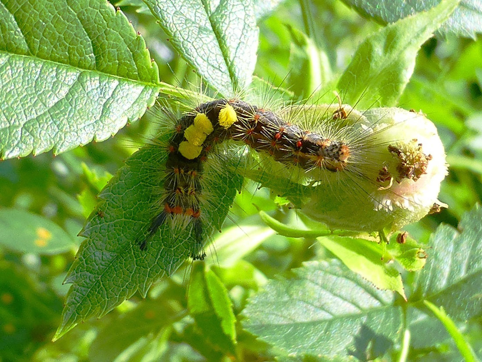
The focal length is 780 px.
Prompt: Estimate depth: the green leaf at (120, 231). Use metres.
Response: Estimated at 0.082 metres.

